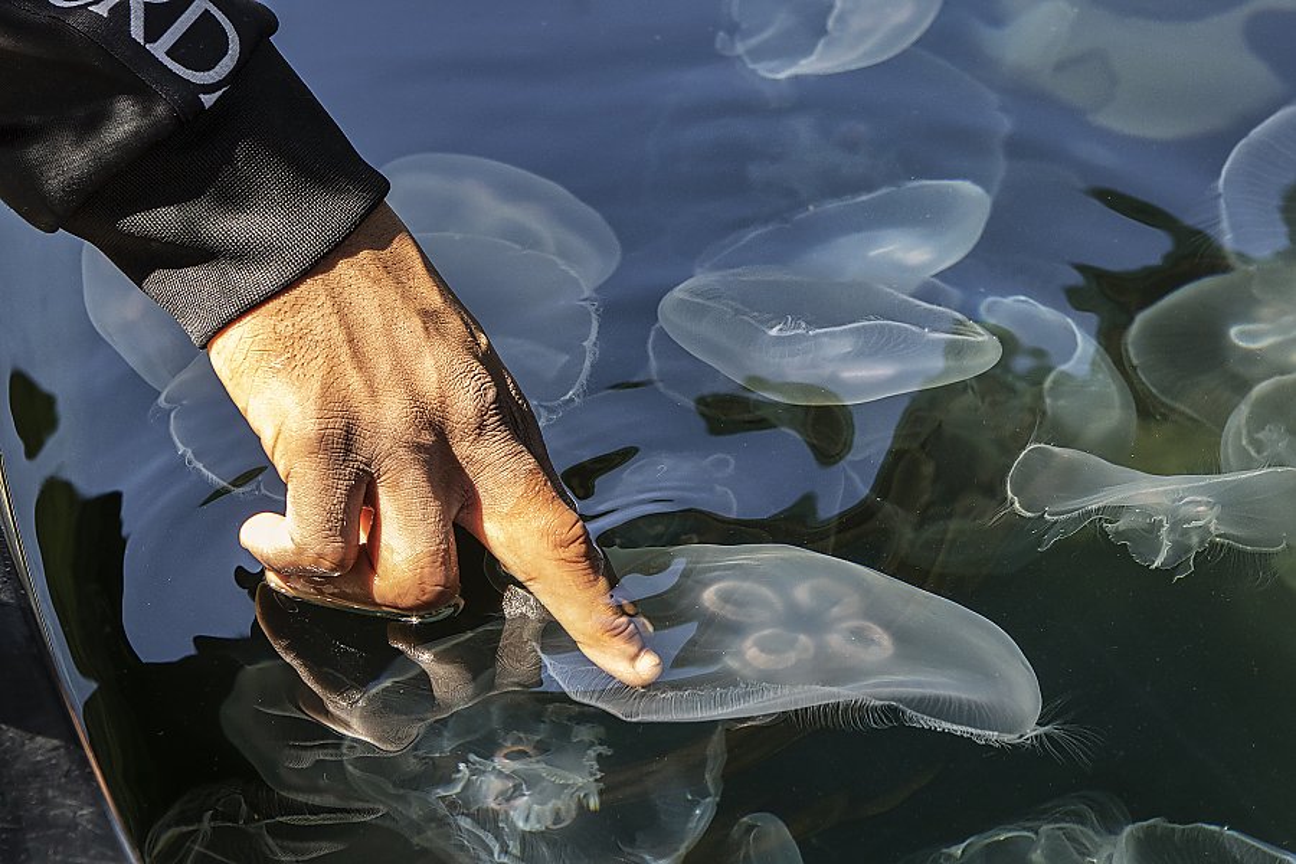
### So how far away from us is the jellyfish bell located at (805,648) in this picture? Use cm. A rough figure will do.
68

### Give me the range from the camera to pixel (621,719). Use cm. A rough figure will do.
68

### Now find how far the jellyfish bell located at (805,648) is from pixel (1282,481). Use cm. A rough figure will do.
19

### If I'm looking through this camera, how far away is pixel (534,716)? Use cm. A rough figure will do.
68

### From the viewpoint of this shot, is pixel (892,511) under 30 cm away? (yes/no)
No.

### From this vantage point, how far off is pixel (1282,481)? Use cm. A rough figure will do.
72

